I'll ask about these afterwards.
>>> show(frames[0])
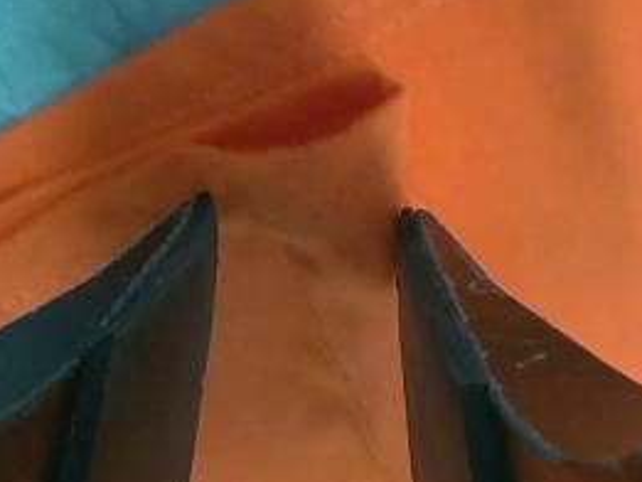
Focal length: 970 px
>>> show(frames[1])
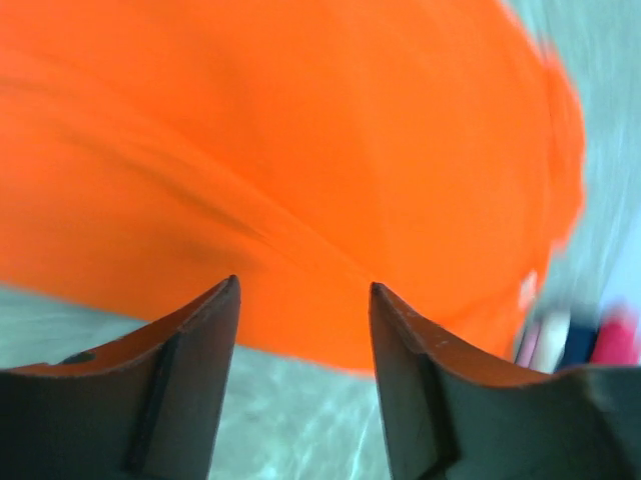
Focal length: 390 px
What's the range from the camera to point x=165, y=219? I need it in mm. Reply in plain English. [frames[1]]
222 millimeters.
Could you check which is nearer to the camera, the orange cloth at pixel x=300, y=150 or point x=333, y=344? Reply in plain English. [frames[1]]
That's the orange cloth at pixel x=300, y=150.
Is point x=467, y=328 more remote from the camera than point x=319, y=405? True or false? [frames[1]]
true
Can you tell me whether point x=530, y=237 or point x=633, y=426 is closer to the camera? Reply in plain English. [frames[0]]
The closer one is point x=633, y=426.
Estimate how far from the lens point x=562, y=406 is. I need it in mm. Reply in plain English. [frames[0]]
The camera is 78 millimeters from point x=562, y=406.
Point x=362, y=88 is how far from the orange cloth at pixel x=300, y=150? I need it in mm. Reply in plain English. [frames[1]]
68 millimeters or so.
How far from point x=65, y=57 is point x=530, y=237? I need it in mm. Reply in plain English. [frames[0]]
Roughly 89 millimeters.
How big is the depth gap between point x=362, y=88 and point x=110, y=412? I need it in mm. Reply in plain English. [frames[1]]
By about 220 millimeters.
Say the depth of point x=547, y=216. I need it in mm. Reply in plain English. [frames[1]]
Roughly 497 millimeters.
